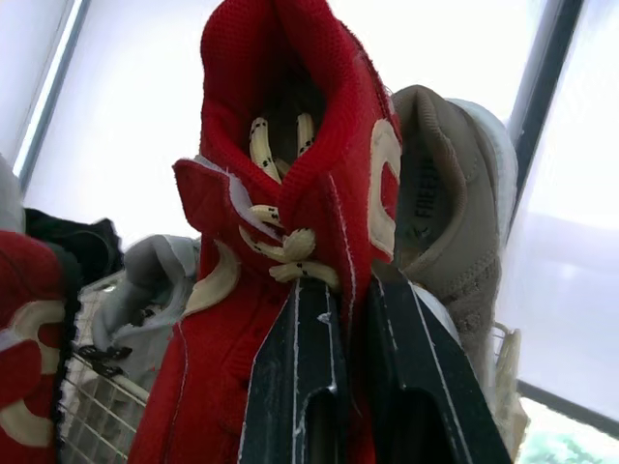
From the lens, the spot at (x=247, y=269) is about 113 millimeters away.
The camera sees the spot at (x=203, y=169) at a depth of 103 millimeters.
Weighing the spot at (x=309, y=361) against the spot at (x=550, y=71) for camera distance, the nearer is the spot at (x=309, y=361).
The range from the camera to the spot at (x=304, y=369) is 61 millimeters.
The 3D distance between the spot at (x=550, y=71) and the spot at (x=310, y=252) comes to 808 millimeters.
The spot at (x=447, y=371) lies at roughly 62 millimeters from the camera.
